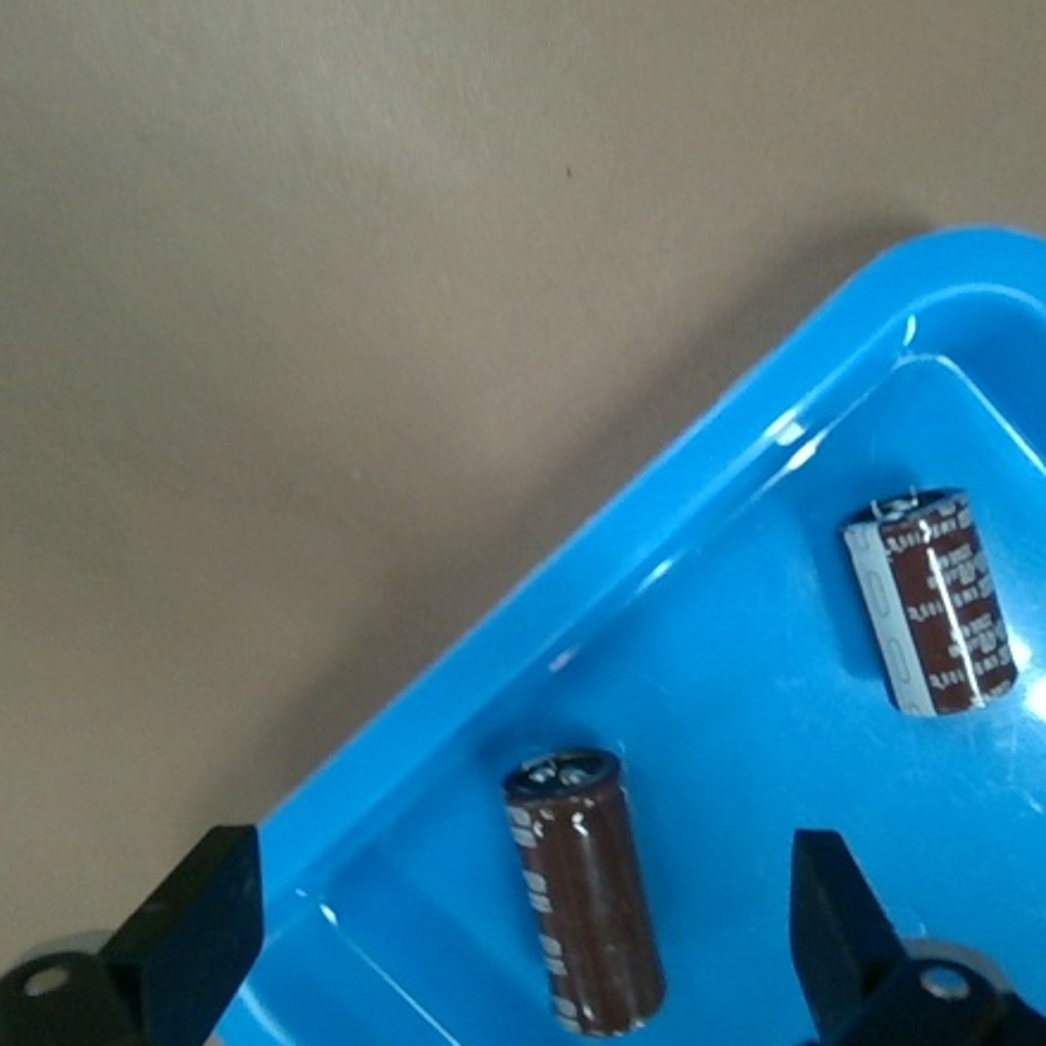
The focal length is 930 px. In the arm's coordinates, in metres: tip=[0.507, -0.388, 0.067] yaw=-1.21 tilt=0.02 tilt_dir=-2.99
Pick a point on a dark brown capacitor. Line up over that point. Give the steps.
Dark brown capacitor: pixel (568, 813)
Spot straight below the gripper: (542, 765)
Gap right in the picture: about 0.007 m
Gap up in the picture: about -0.007 m
Picture right, in the arm's axes = (cos(yaw), sin(yaw)) = (cos(-1.21), sin(-1.21)) = (0.353, -0.936)
Picture up, in the arm's axes = (-sin(yaw), cos(yaw)) = (0.936, 0.353)
Move = gap right * picture right + gap up * picture up = 0.007 * (0.353, -0.936) + (-0.007) * (0.936, 0.353) = (-0.004, -0.009) m
Target = tip + move = (0.507, -0.388) + (-0.004, -0.009) = (0.503, -0.397) m
Length of the move = sqrt((-0.004)^2 + (-0.009)^2) = 0.010 m
Already lined up (within 0.02 m)? 0.010 < 0.02, so yes
